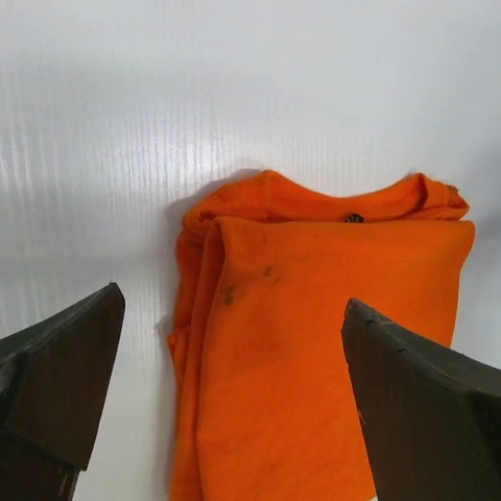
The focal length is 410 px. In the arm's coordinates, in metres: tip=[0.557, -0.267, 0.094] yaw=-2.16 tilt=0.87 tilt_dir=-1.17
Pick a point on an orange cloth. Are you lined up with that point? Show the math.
Orange cloth: pixel (268, 427)
Where the gripper would land, going straight down: (163, 275)
Gap right in the image ≈ 0.054 m
Gap up in the image ≈ -0.095 m
Image right, in the arm's axes = (cos(yaw), sin(yaw)) = (cos(-2.16), sin(-2.16)) = (-0.556, -0.831)
Image up, in the arm's axes = (-sin(yaw), cos(yaw)) = (0.831, -0.556)
Move = gap right · image right + gap up · image up = 0.054 · (-0.556, -0.831) + (-0.095) · (0.831, -0.556) = (-0.109, 0.008) m
New position = tip + move = (0.557, -0.267) + (-0.109, 0.008) = (0.448, -0.259) m
Length of the move = √((-0.109)² + 0.008²) = 0.109 m
Lined up (within 0.02 m)? 0.109 ≥ 0.02, so no
